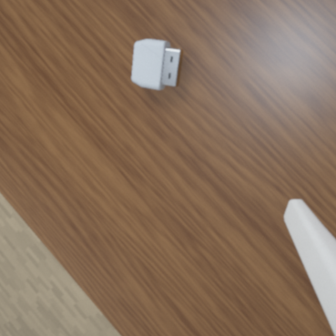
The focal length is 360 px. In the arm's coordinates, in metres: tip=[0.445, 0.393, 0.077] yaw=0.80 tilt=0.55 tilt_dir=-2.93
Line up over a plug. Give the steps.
Plug: at (156, 64)
Going straight down, the gripper lands at: (213, 144)
Offset right in the image ≈ -0.033 m
Offset up in the image ≈ 0.042 m
Image right, in the arm's axes = (cos(yaw), sin(yaw)) = (cos(0.80), sin(0.80)) = (0.697, 0.717)
Image up, in the arm's axes = (-sin(yaw), cos(yaw)) = (-0.717, 0.697)
Move = offset right × image right + offset up × image up = -0.033 × (0.697, 0.717) + 0.042 × (-0.717, 0.697) = (-0.053, 0.006) m
Target = tip + move = (0.445, 0.393) + (-0.053, 0.006) = (0.392, 0.399) m
Distance to move = √((-0.053)² + 0.006²) = 0.053 m
Lined up already (within 0.02 m)? 0.053 ≥ 0.02, so no
